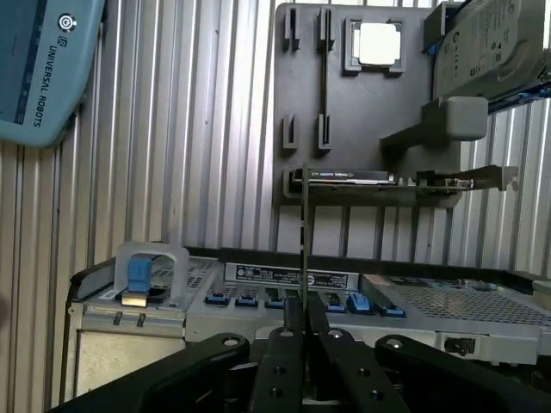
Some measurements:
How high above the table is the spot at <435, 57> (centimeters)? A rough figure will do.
About 2 centimetres.
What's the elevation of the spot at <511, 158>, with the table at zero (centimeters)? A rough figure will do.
About 0 centimetres.
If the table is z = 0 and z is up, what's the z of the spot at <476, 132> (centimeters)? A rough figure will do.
About 15 centimetres.
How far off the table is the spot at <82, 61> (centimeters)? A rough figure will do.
About 4 centimetres.
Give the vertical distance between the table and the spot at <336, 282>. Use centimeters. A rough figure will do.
About 2 centimetres.
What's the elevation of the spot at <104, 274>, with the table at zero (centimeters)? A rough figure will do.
About 14 centimetres.
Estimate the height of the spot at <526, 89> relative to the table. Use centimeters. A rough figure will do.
About 14 centimetres.
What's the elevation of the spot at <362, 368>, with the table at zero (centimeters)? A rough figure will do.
About 29 centimetres.
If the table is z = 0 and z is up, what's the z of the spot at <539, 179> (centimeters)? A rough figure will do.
About 0 centimetres.
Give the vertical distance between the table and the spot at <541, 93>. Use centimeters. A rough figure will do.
About 15 centimetres.
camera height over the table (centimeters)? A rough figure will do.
About 37 centimetres.
